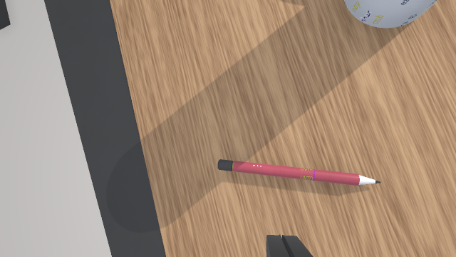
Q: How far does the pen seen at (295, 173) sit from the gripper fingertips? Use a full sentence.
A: The pen seen at (295, 173) is located 5.9 cm from the end effector's fingertips.
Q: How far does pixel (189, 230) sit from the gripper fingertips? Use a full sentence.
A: Pixel (189, 230) is located 9.2 cm from the end effector's fingertips.
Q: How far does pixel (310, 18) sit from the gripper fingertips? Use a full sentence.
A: Pixel (310, 18) is located 17.2 cm from the end effector's fingertips.
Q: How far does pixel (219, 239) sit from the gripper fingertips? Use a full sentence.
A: Pixel (219, 239) is located 7.6 cm from the end effector's fingertips.
